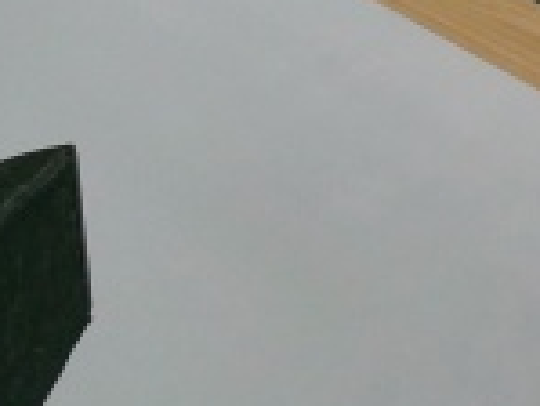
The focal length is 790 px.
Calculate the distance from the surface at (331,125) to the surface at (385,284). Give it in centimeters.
8.5 cm

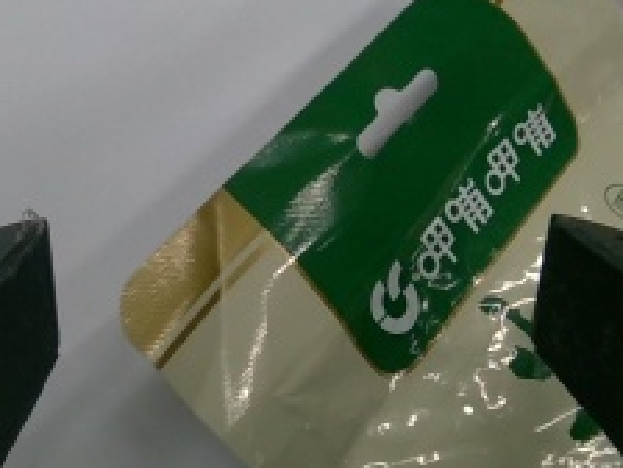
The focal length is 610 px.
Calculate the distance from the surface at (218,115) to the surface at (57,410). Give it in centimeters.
7.8 cm

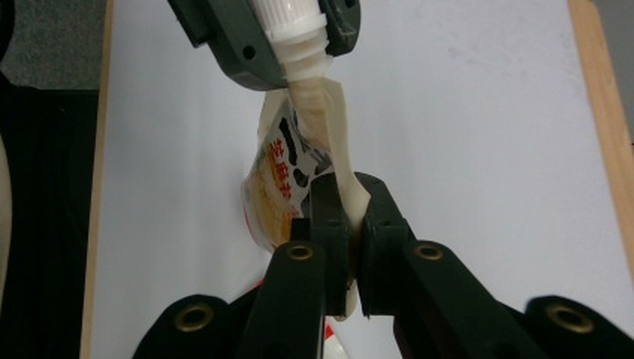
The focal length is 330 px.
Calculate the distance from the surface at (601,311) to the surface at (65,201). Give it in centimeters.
53.5 cm

